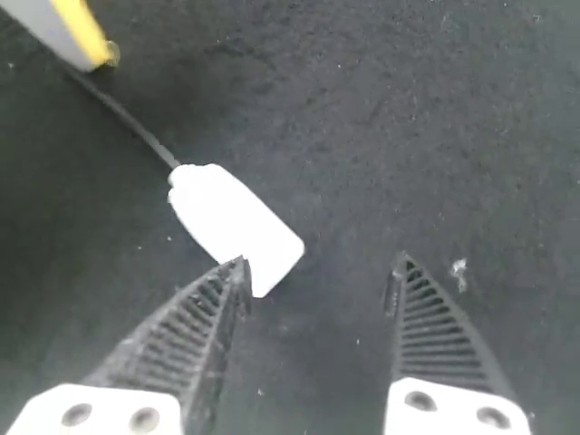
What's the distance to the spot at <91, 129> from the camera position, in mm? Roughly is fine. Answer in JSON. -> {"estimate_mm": 171}
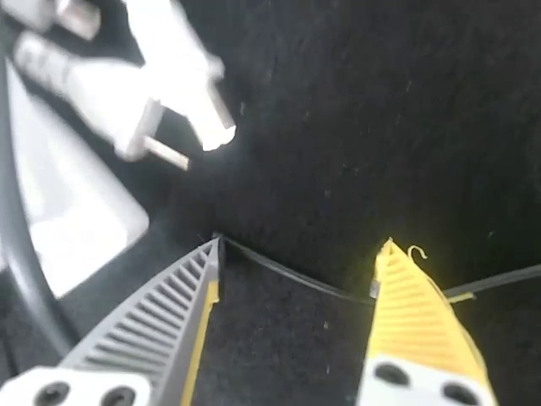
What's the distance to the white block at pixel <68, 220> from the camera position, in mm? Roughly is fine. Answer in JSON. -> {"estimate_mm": 95}
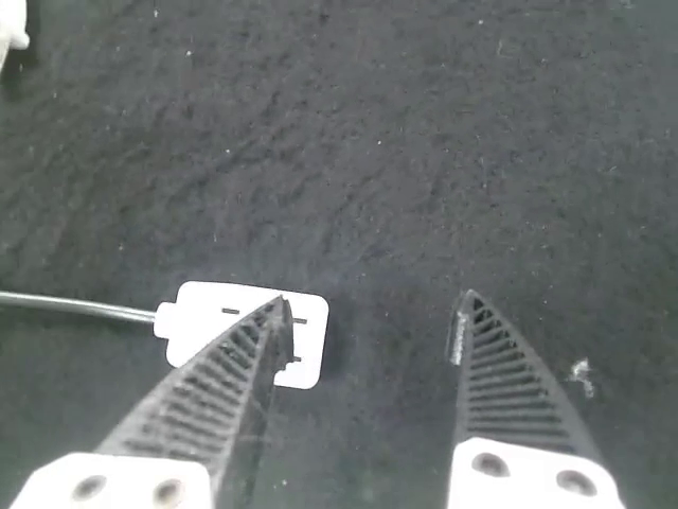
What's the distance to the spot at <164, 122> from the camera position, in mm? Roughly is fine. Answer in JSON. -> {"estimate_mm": 188}
